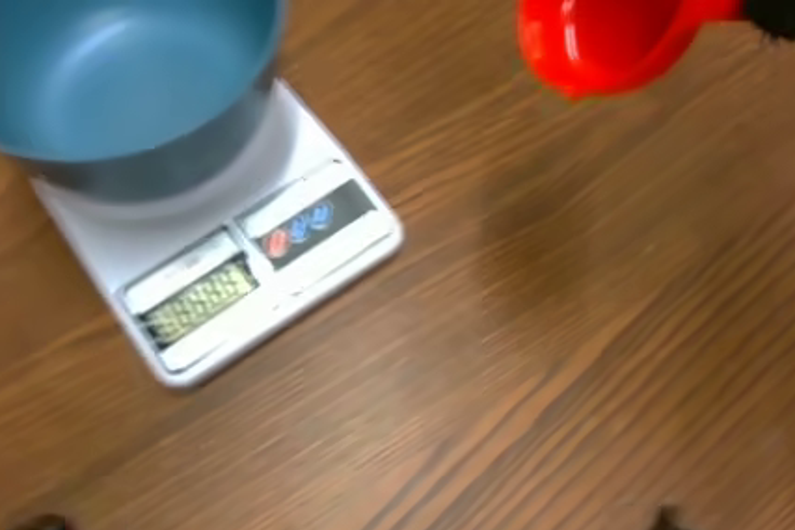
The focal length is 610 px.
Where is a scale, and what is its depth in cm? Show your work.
Pixel: (211, 261)
Endpoints: (101, 291), (335, 139)
Size in pixels = √((335 - 101)² + (291 - 139)²) = 279 px
Actual size ≈ 15.3 cm
Depth = focal length × actual size / size in pixels = 610 × 15.3 / 279 = 33.5 cm
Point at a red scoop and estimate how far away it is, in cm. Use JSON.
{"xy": [600, 45], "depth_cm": 22.1}
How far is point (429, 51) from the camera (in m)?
0.396
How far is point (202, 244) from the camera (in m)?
0.323
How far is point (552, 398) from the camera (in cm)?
31.7
